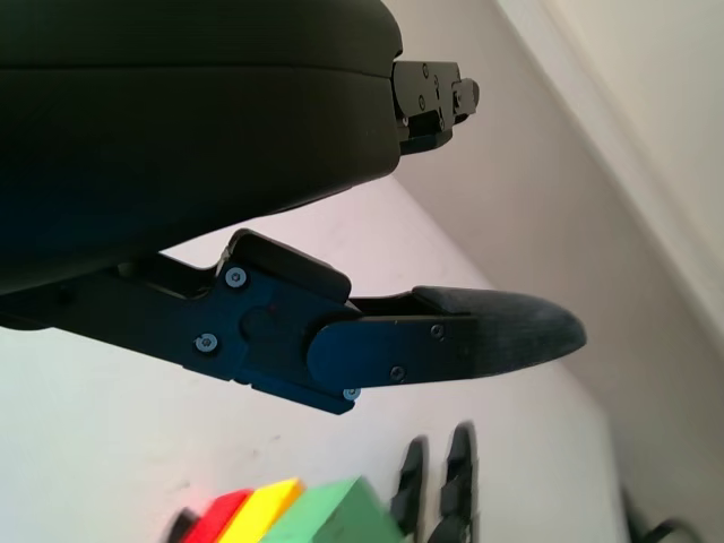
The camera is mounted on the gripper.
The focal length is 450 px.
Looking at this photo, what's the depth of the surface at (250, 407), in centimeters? 35.0 centimeters.
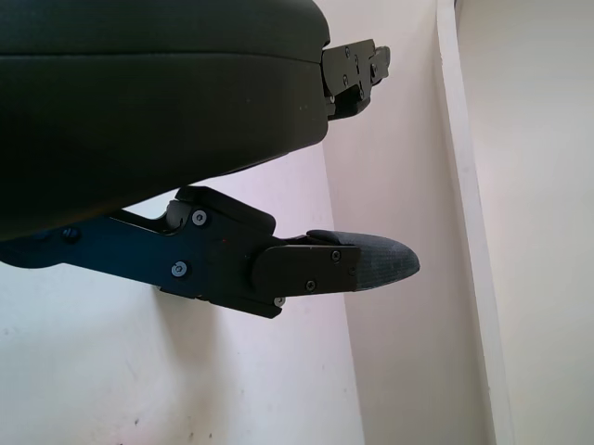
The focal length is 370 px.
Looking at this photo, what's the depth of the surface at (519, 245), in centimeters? 51.2 centimeters.
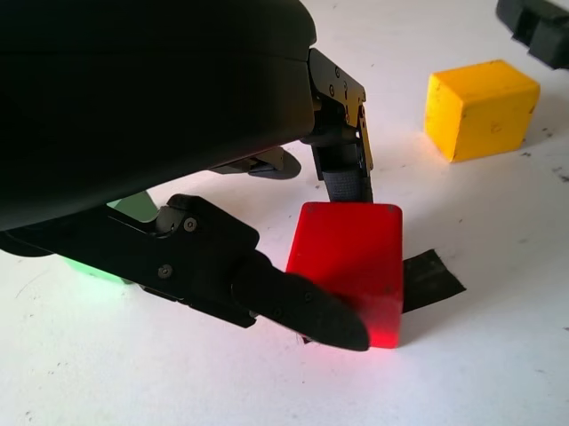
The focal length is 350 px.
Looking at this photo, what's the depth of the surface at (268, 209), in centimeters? 23.1 centimeters.
